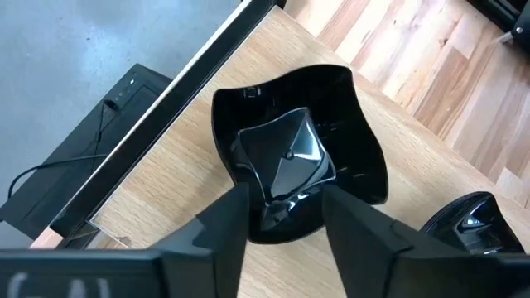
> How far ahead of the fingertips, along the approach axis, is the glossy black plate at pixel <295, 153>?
62 millimeters.
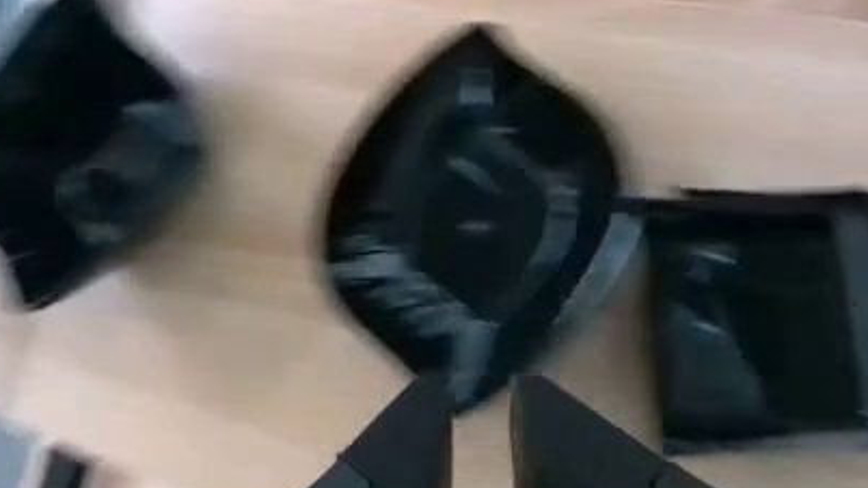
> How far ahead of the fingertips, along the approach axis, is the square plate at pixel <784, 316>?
66 millimeters.
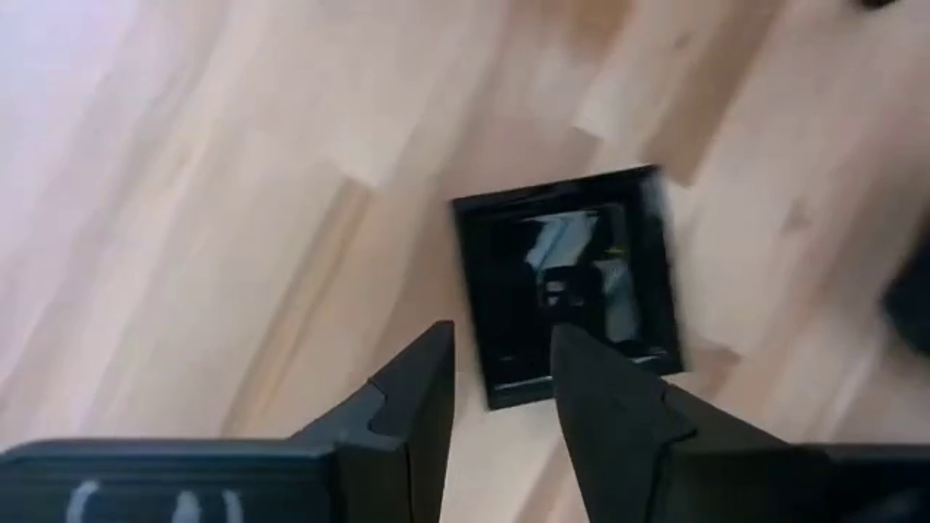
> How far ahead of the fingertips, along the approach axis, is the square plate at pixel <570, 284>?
40 millimeters.
